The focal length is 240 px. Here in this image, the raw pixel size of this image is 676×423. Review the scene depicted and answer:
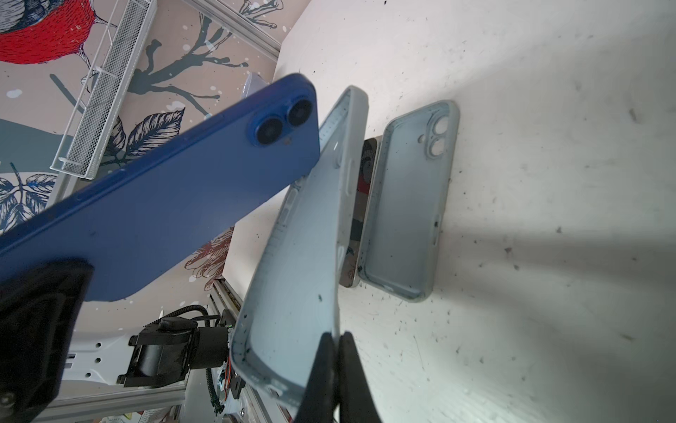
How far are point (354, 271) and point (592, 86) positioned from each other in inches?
7.77

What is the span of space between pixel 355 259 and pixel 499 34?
20.6cm

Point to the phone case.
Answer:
(299, 256)

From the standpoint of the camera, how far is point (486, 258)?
148 millimetres

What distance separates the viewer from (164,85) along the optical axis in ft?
2.142

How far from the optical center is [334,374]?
7.4 cm

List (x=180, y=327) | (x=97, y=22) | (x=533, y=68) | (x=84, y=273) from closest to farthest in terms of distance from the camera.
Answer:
(x=84, y=273) → (x=533, y=68) → (x=180, y=327) → (x=97, y=22)

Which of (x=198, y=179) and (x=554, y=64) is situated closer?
(x=198, y=179)

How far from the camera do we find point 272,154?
4.95 inches

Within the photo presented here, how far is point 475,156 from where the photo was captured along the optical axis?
16.8cm

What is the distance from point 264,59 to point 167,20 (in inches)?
10.58

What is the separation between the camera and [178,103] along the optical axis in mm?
671

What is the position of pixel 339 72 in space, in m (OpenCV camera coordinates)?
(0.004, -0.202, 0.378)

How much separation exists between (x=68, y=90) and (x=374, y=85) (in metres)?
0.725

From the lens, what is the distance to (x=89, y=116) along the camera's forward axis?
1.764ft

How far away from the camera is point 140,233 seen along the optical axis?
0.109 meters

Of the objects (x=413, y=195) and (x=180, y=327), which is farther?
(x=180, y=327)

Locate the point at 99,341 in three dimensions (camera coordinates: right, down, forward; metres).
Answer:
(-0.334, 0.176, 0.333)
